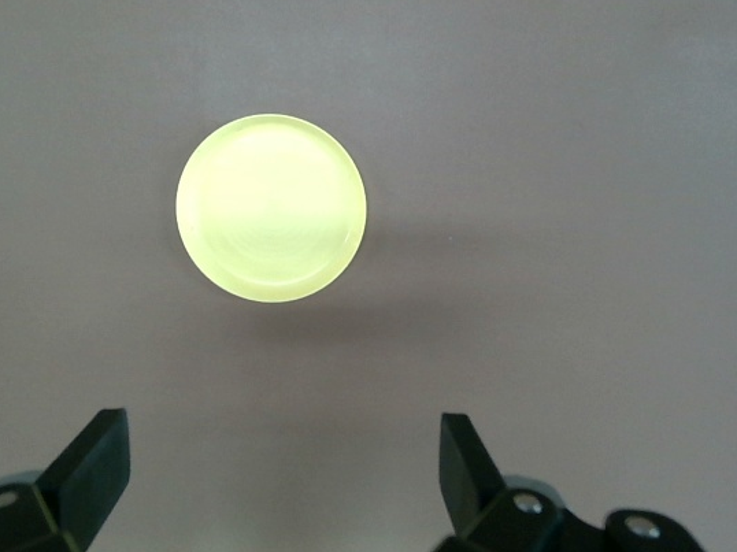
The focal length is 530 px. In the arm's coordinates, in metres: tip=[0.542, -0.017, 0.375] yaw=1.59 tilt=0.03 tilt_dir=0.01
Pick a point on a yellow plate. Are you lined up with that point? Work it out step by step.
Yellow plate: pixel (270, 208)
Going straight down, the gripper lands at: (309, 235)
Offset right in the picture ≈ -0.039 m
Offset up in the picture ≈ 0.028 m
Picture right, in the arm's axes = (cos(yaw), sin(yaw)) = (cos(1.59), sin(1.59)) = (-0.019, 1.000)
Picture up, in the arm's axes = (-sin(yaw), cos(yaw)) = (-1.000, -0.019)
Move = offset right × picture right + offset up × picture up = -0.039 × (-0.019, 1.000) + 0.028 × (-1.000, -0.019) = (-0.027, -0.040) m
New position = tip + move = (0.542, -0.017) + (-0.027, -0.040) = (0.515, -0.057) m
Length of the move = √((-0.027)² + (-0.040)²) = 0.048 m
Lined up (within 0.02 m)? 0.048 ≥ 0.02, so no
